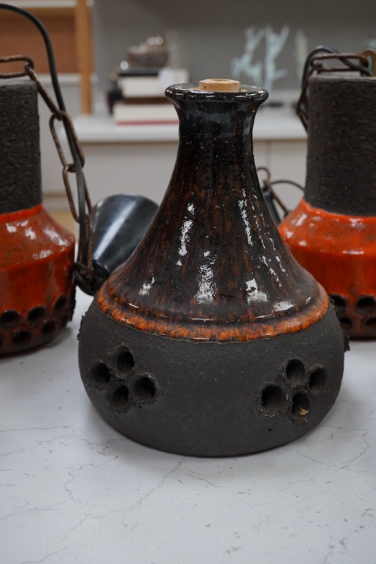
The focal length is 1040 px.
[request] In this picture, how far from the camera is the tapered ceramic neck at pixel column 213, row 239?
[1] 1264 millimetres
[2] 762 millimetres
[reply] 2
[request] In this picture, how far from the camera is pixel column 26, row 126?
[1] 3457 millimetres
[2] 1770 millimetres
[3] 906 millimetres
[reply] 3
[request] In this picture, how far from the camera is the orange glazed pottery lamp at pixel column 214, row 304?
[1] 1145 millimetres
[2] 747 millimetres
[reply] 2
